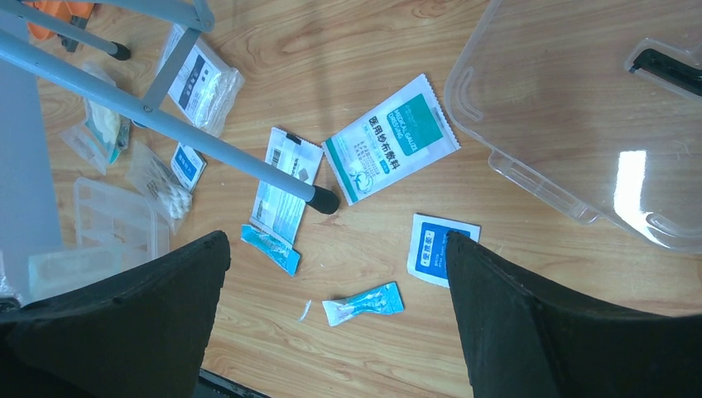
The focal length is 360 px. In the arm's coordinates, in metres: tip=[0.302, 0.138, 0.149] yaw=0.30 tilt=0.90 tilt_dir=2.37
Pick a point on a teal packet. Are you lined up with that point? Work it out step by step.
Teal packet: pixel (381, 300)
Where the gripper would land, going straight down: (435, 202)
Offset right in the picture ≈ -0.043 m
Offset up in the picture ≈ -0.085 m
Picture right, in the arm's axes = (cos(yaw), sin(yaw)) = (cos(0.30), sin(0.30)) = (0.955, 0.296)
Picture up, in the arm's axes = (-sin(yaw), cos(yaw)) = (-0.296, 0.955)
Move = offset right × picture right + offset up × picture up = -0.043 × (0.955, 0.296) + (-0.085) × (-0.296, 0.955) = (-0.016, -0.094) m
Target = tip + move = (0.302, 0.138) + (-0.016, -0.094) = (0.286, 0.044) m
Distance to move = √((-0.016)² + (-0.094)²) = 0.095 m
Lined up (within 0.02 m)? 0.095 ≥ 0.02, so no
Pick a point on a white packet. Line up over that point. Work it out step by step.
White packet: pixel (401, 137)
Where the gripper would land, going straight down: (435, 202)
Offset right in the picture ≈ -0.026 m
Offset up in the picture ≈ 0.048 m
Picture right, in the arm's axes = (cos(yaw), sin(yaw)) = (cos(0.30), sin(0.30)) = (0.955, 0.296)
Picture up, in the arm's axes = (-sin(yaw), cos(yaw)) = (-0.296, 0.955)
Move = offset right × picture right + offset up × picture up = -0.026 × (0.955, 0.296) + 0.048 × (-0.296, 0.955) = (-0.039, 0.038) m
Target = tip + move = (0.302, 0.138) + (-0.039, 0.038) = (0.263, 0.176) m
Distance to move = √((-0.039)² + 0.038²) = 0.054 m
Lined up before moving (within 0.02 m)? 0.054 ≥ 0.02, so no
